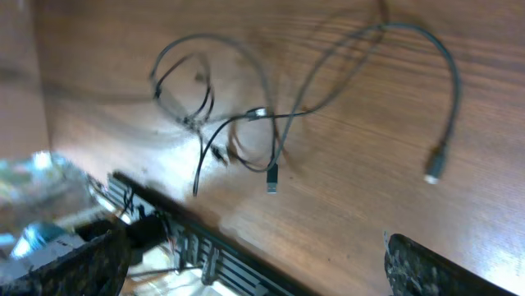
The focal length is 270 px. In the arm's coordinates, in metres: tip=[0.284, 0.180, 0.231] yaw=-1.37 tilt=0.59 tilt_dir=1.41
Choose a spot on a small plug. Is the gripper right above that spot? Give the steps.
Small plug: pixel (272, 173)
Spot straight below the gripper: (376, 137)
Gap right in the image ≈ -0.132 m
Gap up in the image ≈ -0.067 m
Image right, in the arm's axes = (cos(yaw), sin(yaw)) = (cos(-1.37), sin(-1.37)) = (0.199, -0.980)
Image up, in the arm's axes = (-sin(yaw), cos(yaw)) = (0.980, 0.199)
Move = gap right × image right + gap up × image up = -0.132 × (0.199, -0.980) + (-0.067) × (0.980, 0.199) = (-0.092, 0.116) m
New position = tip + move = (0.284, 0.180) + (-0.092, 0.116) = (0.192, 0.296) m
Length of the move = √((-0.092)² + 0.116²) = 0.148 m
Lined up (within 0.02 m)? 0.148 ≥ 0.02, so no
